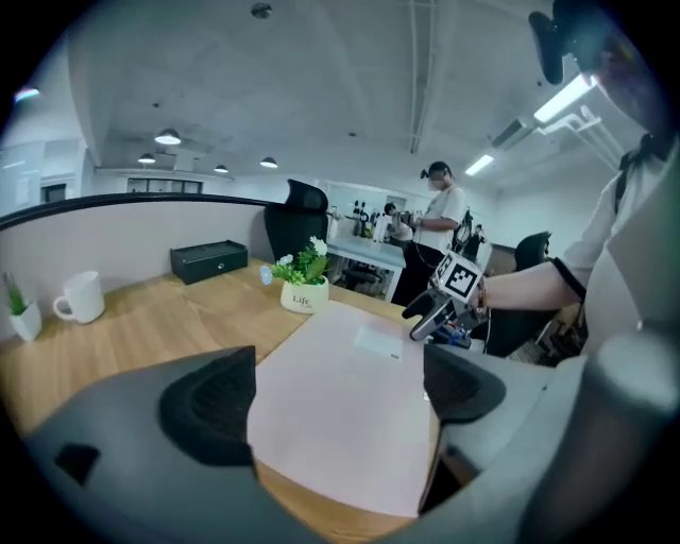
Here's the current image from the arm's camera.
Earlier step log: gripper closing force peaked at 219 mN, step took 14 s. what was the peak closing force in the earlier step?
The closing force peaked at 219 mN.
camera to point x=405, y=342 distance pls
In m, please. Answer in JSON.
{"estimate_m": 0.34}
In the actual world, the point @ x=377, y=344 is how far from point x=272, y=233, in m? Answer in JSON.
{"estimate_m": 0.64}
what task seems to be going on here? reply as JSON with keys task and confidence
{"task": "handling something at a desk with a gripper, exact goal unclear", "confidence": "low"}
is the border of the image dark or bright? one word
Dark
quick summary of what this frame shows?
A fisheye view over a wooden desk with a pink sheet, a potted plant, a white mug and a dark box, with people working in the office behind.
